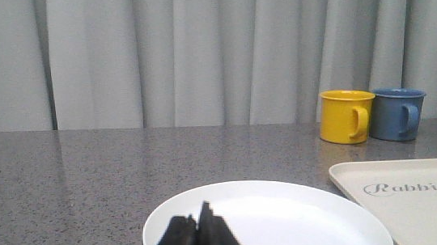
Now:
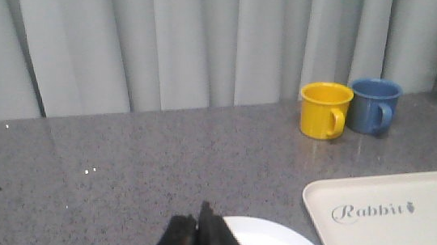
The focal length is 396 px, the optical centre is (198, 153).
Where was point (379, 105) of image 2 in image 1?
[404, 105]
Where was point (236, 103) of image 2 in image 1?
[252, 123]
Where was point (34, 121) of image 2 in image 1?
[44, 133]
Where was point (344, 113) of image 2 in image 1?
[367, 111]
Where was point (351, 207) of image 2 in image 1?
[385, 185]
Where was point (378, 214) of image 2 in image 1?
[417, 190]
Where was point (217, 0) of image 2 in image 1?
[233, 17]
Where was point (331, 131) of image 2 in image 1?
[354, 132]
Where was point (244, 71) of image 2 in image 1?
[260, 88]
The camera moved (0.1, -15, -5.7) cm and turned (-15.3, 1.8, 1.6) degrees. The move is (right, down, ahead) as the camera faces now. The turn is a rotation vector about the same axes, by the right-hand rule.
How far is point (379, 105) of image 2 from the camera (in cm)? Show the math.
Same point in image 1: (404, 105)
Lens distortion: small
Without the rotation = (404, 105) rotated by (15.3, -1.8, -1.6) degrees = (400, -13)
Parallax in y = -13 − 105 = -118 px
Pixels from centre = -13 − 153 = -166 px
Depth = (focal length × move down − pixels from centre × move ahead) ÷ parallax = (396 × (-15) − (-166) × (-5.7)) ÷ (-118) = (-5940 − 946.2) ÷ (-118) = -6886.2 ÷ (-118) = 58.4 cm
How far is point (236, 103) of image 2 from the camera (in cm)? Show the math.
Same point in image 1: (252, 123)
Lens distortion: small
Without the rotation = (252, 123) rotated by (15.3, -1.8, -1.6) degrees = (240, 11)
Parallax in y = 11 − 103 = -92 px
Pixels from centre = 11 − 153 = -142 px
Depth = (focal length × move down − pixels from centre × move ahead) ÷ parallax = (396 × (-15) − (-142) × (-5.7)) ÷ (-92) = (-5940 − 809.4) ÷ (-92) = -6749.4 ÷ (-92) = 73.4 cm
